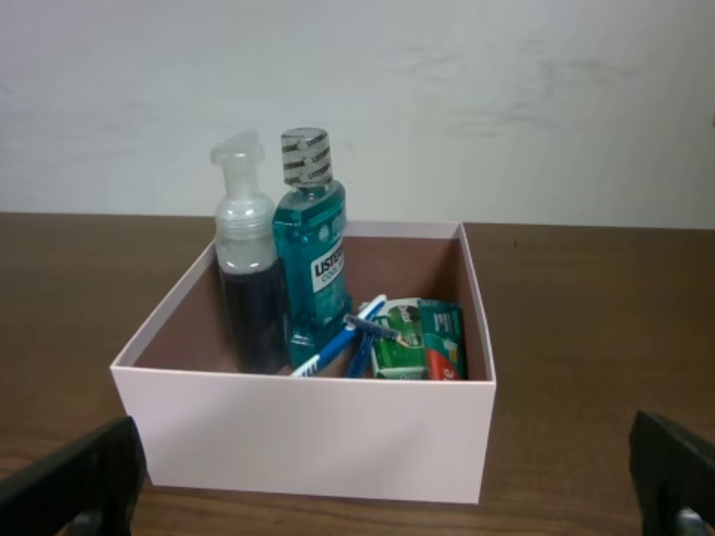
Input: Forward distance along the approach axis, fingertips to the toothbrush @ (x=323, y=358) (cm)?
Output: 22.0 cm.
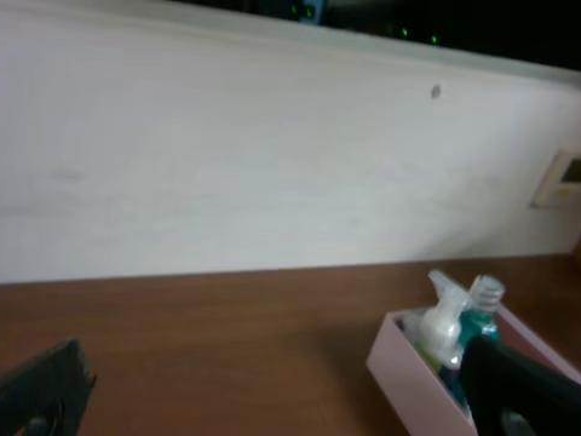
Input: Forward distance along the approach axis, fingertips to the bottle @ (x=487, y=291) (cm)?
Output: 28.8 cm.
